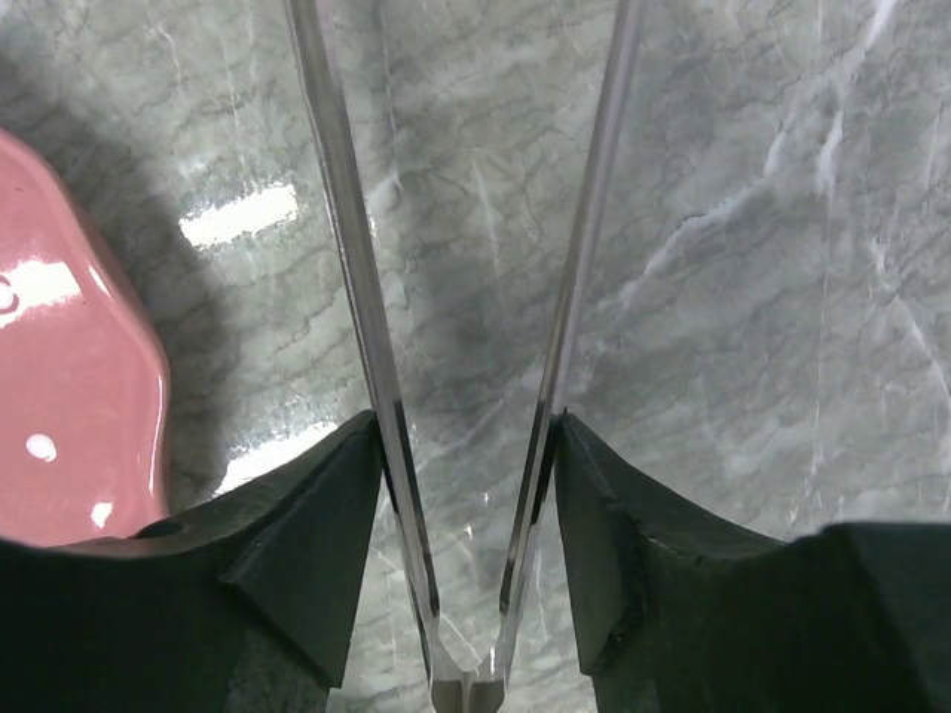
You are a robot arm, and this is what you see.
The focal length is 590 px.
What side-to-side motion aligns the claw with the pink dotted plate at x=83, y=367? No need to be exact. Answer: 99 mm left, more or less.
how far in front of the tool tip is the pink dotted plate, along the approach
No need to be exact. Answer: 11 mm along the approach axis.
